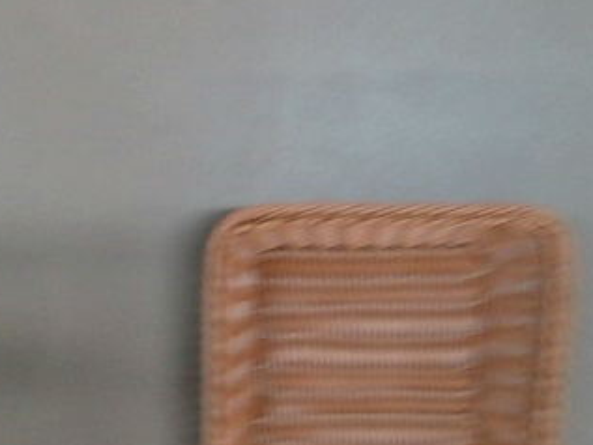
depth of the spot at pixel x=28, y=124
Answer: Roughly 52.0 centimeters.
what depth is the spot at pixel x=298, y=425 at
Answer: Roughly 55.0 centimeters.
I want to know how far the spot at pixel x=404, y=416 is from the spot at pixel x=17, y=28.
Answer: Roughly 41.0 centimeters.
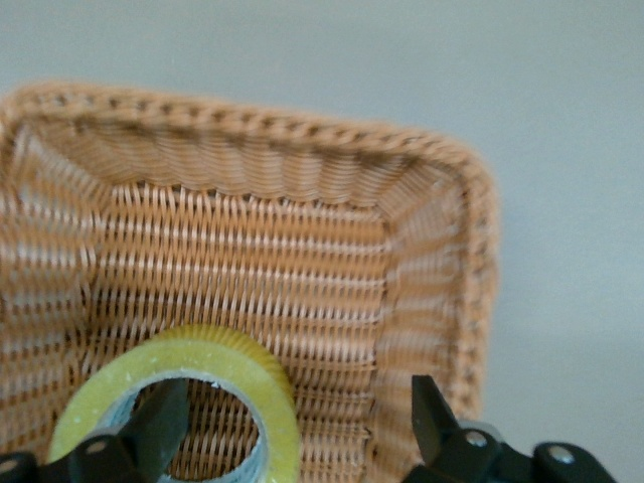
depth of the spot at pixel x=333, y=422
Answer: Roughly 23.2 centimeters.
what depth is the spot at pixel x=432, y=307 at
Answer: Roughly 19.9 centimeters.
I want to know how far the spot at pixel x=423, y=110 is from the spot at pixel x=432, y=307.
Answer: Roughly 13.4 centimeters.
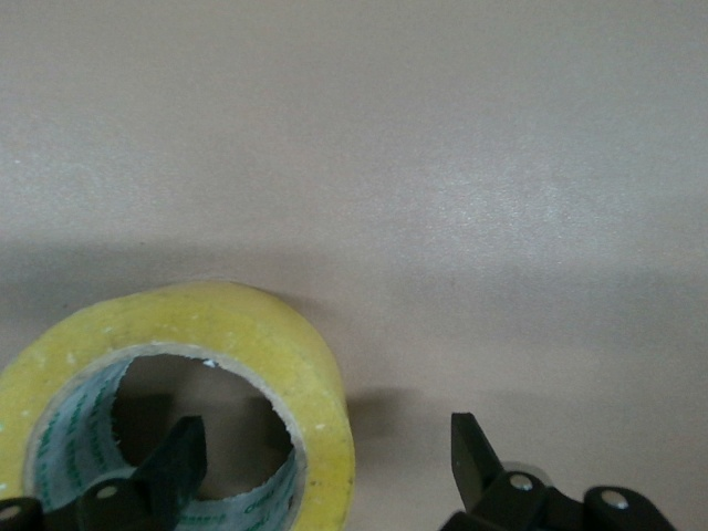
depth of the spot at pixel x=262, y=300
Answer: Roughly 15.1 centimeters.
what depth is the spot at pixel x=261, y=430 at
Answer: Roughly 17.1 centimeters.
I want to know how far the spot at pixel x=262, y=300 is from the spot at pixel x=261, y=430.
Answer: Roughly 5.8 centimeters.
